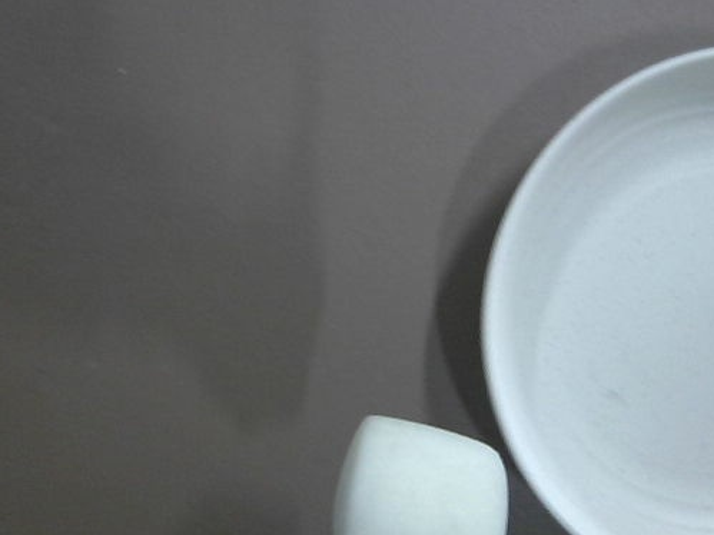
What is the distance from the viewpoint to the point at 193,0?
25.2 cm

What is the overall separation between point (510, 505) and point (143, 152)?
198 millimetres

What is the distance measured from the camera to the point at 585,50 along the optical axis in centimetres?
26.2

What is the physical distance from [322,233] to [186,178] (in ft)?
0.184

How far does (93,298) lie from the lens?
0.252 meters

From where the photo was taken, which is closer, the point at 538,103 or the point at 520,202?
the point at 520,202

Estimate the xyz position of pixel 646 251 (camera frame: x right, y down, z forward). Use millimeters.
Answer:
(113, -7, 261)

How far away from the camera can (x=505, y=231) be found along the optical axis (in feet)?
0.762

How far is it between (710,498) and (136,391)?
0.226 metres

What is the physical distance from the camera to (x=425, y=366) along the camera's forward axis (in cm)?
26.0

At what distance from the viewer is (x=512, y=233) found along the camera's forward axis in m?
0.235

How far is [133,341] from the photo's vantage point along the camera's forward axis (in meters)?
0.254

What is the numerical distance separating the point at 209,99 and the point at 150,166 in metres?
0.034

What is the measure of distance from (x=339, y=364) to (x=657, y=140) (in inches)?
5.92

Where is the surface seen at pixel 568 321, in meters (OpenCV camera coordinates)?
(0.082, 0.021, 0.259)

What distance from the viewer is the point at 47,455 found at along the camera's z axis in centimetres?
25.3

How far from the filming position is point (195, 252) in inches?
9.98

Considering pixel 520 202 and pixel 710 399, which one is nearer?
pixel 520 202

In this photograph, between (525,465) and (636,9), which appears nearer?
(525,465)

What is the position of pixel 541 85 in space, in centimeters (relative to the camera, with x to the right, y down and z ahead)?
(7.3, -7.2, 26.1)

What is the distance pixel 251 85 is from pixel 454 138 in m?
0.081
